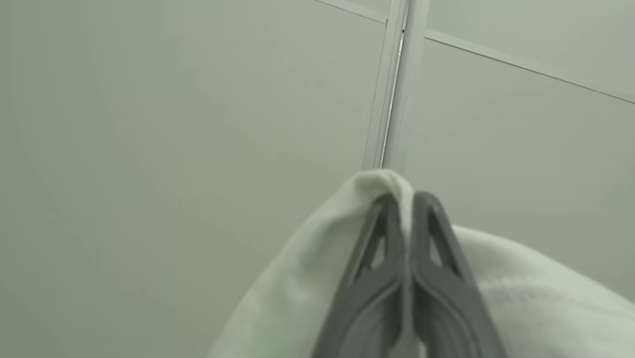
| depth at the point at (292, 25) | 21 in |
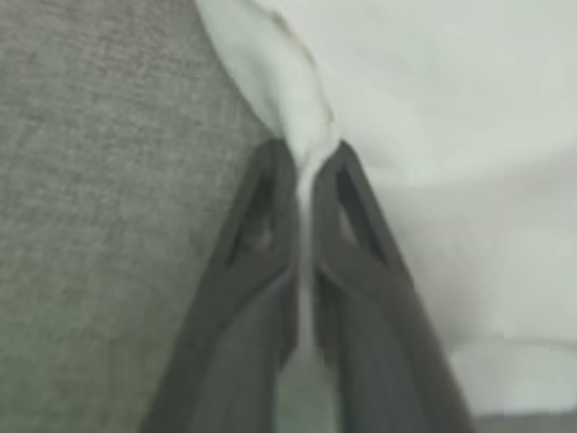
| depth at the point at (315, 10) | 4 in |
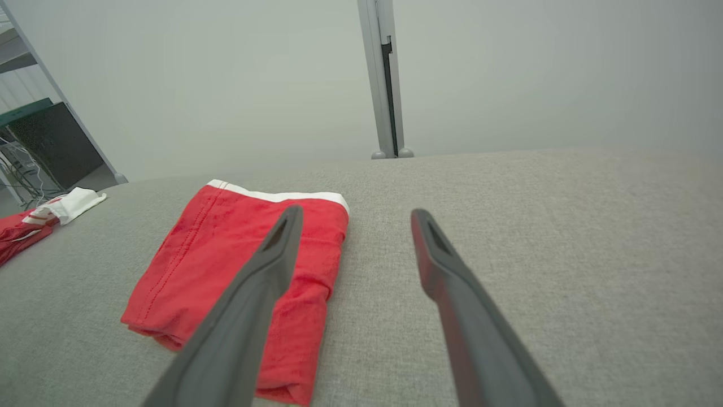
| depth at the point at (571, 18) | 19 in |
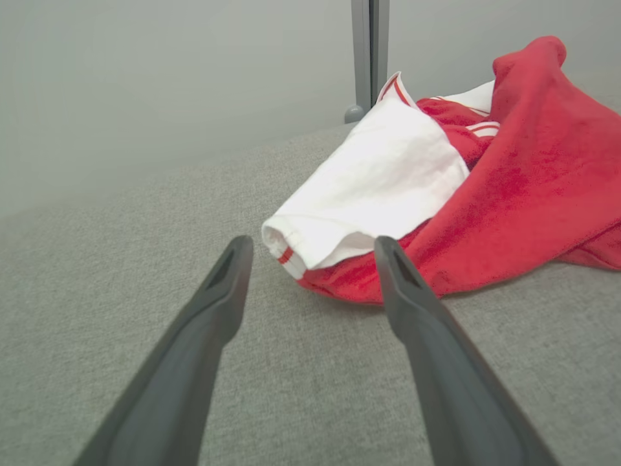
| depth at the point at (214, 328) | 3 in |
